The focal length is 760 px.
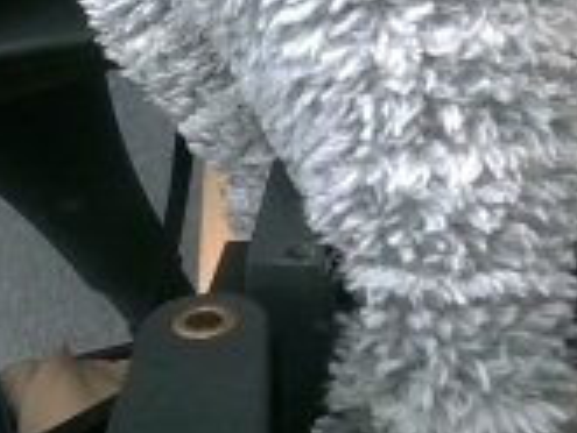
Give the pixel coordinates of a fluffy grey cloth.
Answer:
(470,5)

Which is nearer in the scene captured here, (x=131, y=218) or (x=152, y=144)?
(x=131, y=218)

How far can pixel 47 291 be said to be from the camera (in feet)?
3.910

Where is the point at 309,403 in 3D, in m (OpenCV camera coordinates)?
(0.003, 0.020, 0.085)

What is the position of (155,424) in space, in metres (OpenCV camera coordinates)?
(-0.010, 0.016, 0.063)

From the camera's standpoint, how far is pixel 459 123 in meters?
0.077

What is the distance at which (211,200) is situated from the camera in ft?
1.117

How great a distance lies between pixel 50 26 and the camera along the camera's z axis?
263mm

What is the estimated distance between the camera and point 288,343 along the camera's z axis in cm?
8.3

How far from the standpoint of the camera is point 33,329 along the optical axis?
1.170m

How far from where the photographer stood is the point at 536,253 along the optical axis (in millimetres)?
79

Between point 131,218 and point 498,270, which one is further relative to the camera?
point 131,218

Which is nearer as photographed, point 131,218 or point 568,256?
point 568,256

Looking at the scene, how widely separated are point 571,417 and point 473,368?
12 millimetres

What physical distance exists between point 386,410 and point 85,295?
112.5 cm

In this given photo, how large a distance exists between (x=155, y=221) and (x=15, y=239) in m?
0.908

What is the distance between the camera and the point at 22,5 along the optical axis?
0.271 meters
